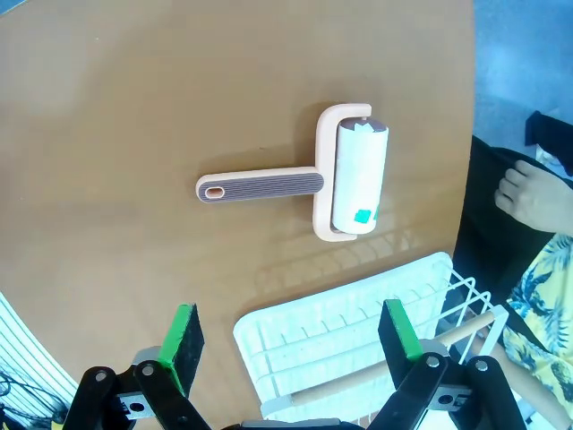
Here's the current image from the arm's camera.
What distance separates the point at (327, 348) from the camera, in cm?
around 45.8 centimetres

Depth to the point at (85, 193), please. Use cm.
around 25.7 centimetres

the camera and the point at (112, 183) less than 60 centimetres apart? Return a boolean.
true

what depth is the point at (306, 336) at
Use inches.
around 16.8 inches

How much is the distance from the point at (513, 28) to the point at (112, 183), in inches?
around 72.5 inches

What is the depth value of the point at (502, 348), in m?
around 0.612 metres

